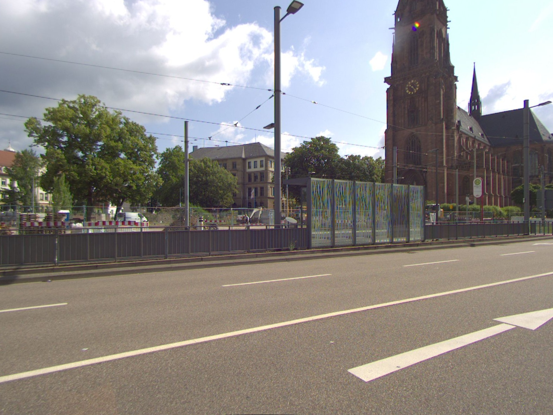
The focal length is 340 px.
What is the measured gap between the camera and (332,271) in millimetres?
8933

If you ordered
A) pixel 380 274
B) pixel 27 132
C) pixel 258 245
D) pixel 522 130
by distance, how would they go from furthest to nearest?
pixel 27 132 > pixel 522 130 > pixel 258 245 > pixel 380 274

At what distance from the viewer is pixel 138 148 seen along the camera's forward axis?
2527 inches

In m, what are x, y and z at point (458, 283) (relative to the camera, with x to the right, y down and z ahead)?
(3.77, 1.53, 7.21)

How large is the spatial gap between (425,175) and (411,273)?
72936mm

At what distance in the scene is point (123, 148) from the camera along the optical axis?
61.9 m

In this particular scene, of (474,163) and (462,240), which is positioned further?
(474,163)

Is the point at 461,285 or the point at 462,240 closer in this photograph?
the point at 461,285

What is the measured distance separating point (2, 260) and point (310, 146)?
70.0 m

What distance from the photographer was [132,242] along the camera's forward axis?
31.7ft

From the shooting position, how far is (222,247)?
11247mm

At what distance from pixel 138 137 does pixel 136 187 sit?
8.66 m

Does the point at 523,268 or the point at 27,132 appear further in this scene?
the point at 27,132

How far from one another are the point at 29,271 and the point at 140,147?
61.9m

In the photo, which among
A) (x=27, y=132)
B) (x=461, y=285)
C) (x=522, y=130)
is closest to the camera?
(x=461, y=285)

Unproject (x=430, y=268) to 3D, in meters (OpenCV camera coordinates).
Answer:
(4.13, 1.59, 9.30)

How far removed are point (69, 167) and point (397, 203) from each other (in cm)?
5199

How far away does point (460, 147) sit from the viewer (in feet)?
268

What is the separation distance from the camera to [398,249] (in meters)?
15.0

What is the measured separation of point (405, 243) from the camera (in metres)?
16.3

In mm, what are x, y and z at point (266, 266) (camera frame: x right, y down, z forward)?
(-296, 1623, 9774)

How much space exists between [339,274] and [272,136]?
613cm

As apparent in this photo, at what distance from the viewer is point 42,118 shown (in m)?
52.5
